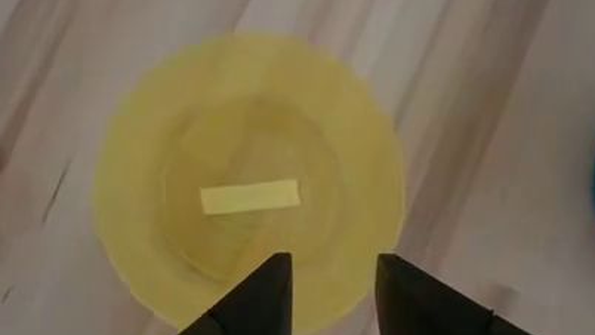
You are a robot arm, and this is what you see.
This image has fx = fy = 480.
**How much distance separates the camera from the yellow bowl at [252, 174], in cm? Just the number.**
22.0

**How far away from the viewer does the point at [576, 171] sit, in cm? Just the number.**
25.1

**distance from camera to the point at [70, 5], in cm? Just the number.**
21.6

**depth of the point at [45, 306]
Use cm. Just the number.**
19.8

**Which is the more distant of the point at [91, 200] and the point at [503, 94]?**
point at [503, 94]

**what is distance of the point at [199, 33] to the camera
Use cm. Just the number.**
22.4

**How far is the point at [336, 212] from where the picture was taken, in cm? Just the number.**
22.5

**Find the distance between the yellow bowl at [252, 174] and the point at [91, 200]. Use cm. Just the number.**
7.1

